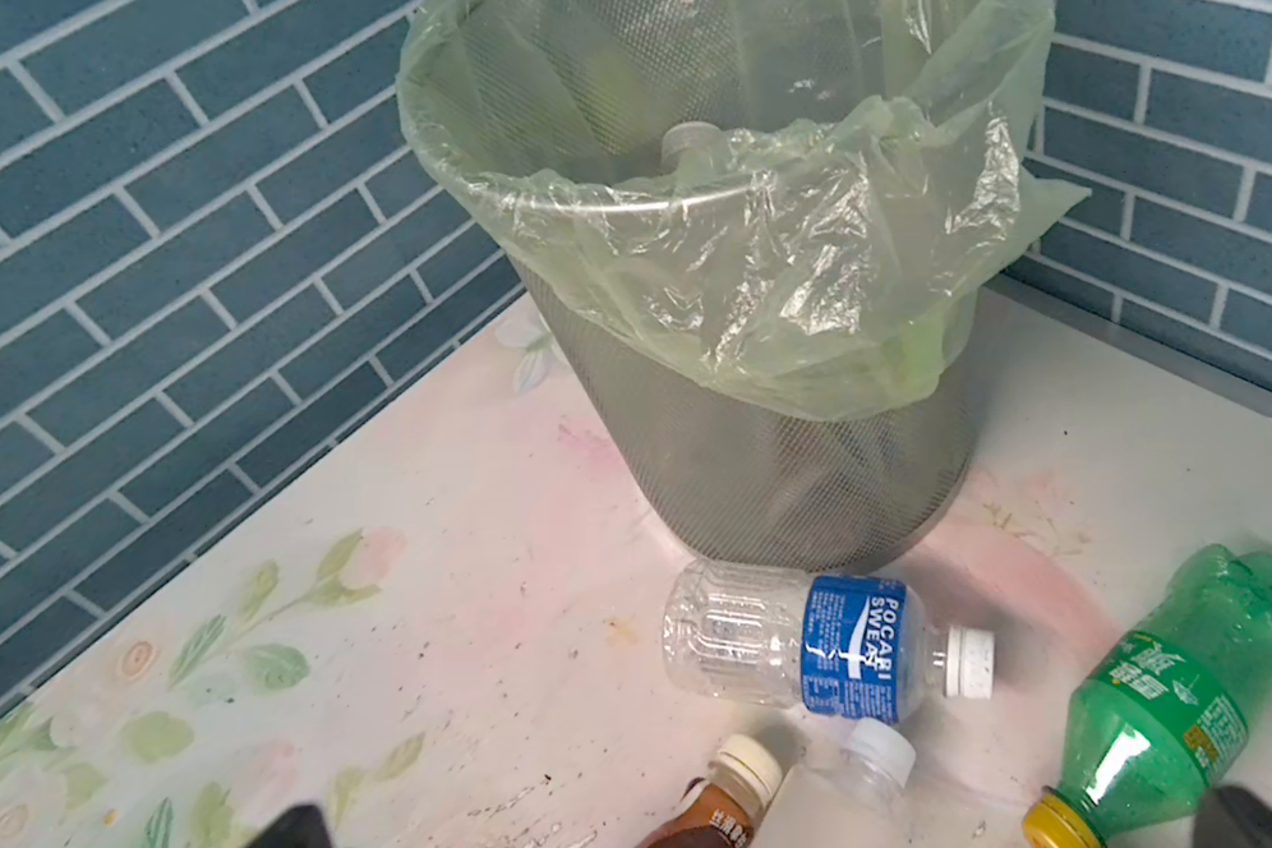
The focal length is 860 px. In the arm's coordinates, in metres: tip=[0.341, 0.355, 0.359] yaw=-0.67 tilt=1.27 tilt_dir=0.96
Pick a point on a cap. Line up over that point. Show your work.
Cap: at (1059, 834)
Spot straight below the gripper: below the picture
Gap right in the picture ≈ 0.073 m
Gap up in the picture ≈ 0.091 m
Picture right, in the arm's axes = (cos(yaw), sin(yaw)) = (cos(-0.67), sin(-0.67)) = (0.784, -0.621)
Picture up, in the arm's axes = (-sin(yaw), cos(yaw)) = (0.621, 0.784)
Move = gap right · picture right + gap up · picture up = 0.073 · (0.784, -0.621) + 0.091 · (0.621, 0.784) = (0.114, 0.026) m
Goal = tip + move = (0.341, 0.355) + (0.114, 0.026) = (0.455, 0.381) m
Distance to move = √(0.114² + 0.026²) = 0.117 m
Lined up before the move (within 0.02 m)? 0.117 ≥ 0.02, so no
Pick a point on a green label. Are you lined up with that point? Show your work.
Green label: at (1144, 664)
Spot straight below the gripper: below the picture
Gap right in the picture ≈ 0.123 m
Gap up in the picture ≈ 0.146 m
Picture right, in the arm's axes = (cos(yaw), sin(yaw)) = (cos(-0.67), sin(-0.67)) = (0.784, -0.621)
Picture up, in the arm's axes = (-sin(yaw), cos(yaw)) = (0.621, 0.784)
Move = gap right · picture right + gap up · picture up = 0.123 · (0.784, -0.621) + 0.146 · (0.621, 0.784) = (0.187, 0.038) m
Goal = tip + move = (0.341, 0.355) + (0.187, 0.038) = (0.528, 0.393) m
Distance to move = √(0.187² + 0.038²) = 0.191 m
Lined up (within 0.02 m)? 0.191 ≥ 0.02, so no
